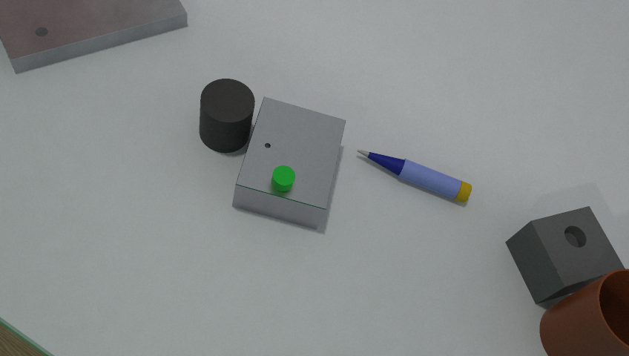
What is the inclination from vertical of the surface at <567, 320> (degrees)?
1
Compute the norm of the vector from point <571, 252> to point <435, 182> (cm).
12.8
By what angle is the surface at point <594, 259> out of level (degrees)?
0
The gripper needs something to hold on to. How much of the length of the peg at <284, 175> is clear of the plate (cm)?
1.1
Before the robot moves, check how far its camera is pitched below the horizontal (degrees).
59
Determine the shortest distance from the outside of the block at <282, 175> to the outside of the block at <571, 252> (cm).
17.3
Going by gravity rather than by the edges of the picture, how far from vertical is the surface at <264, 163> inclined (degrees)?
90
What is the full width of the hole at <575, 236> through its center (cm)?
2.0
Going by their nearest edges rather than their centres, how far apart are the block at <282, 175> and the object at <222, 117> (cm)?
0.4
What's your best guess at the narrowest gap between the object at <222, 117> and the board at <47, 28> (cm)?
10.6
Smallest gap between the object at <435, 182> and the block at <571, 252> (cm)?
5.1
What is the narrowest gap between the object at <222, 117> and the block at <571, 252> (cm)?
25.5
